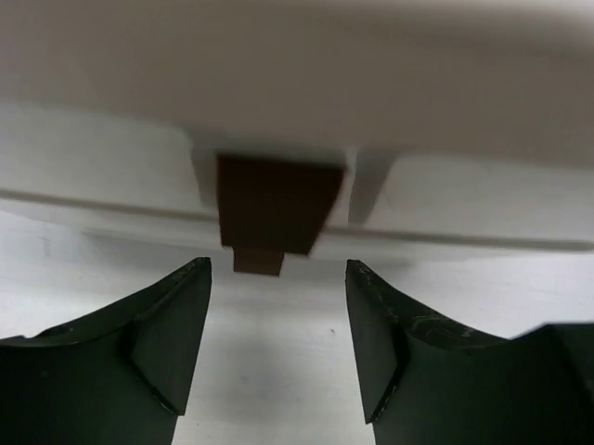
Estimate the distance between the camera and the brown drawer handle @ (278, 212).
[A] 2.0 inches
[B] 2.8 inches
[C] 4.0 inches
B
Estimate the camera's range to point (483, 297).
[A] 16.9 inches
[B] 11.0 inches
B
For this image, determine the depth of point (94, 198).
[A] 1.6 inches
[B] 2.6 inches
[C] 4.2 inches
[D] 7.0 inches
C
